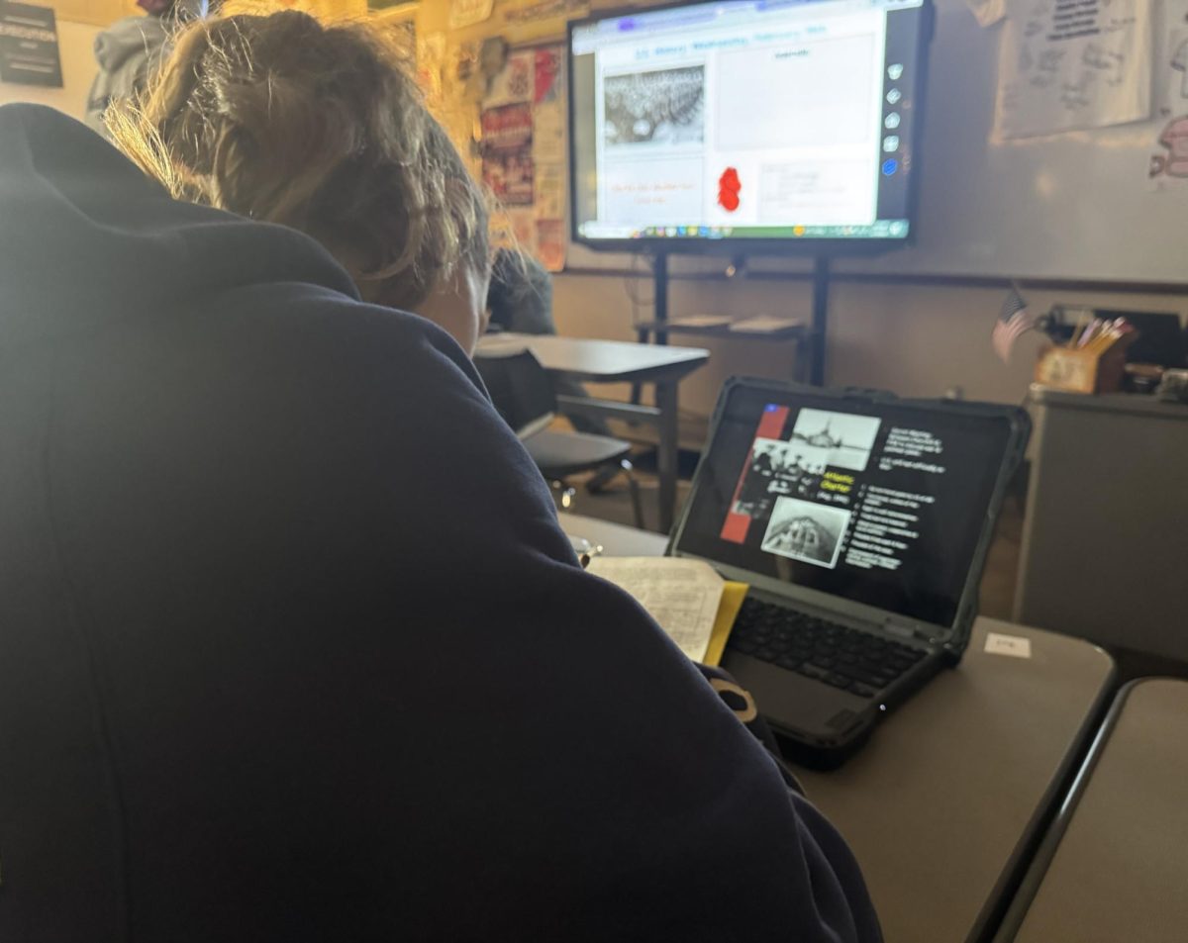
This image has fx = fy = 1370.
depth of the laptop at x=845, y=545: 129 centimetres
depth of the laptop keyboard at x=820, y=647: 124 centimetres
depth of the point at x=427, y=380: 91 centimetres
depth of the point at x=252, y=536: 90 centimetres
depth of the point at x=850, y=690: 119 centimetres
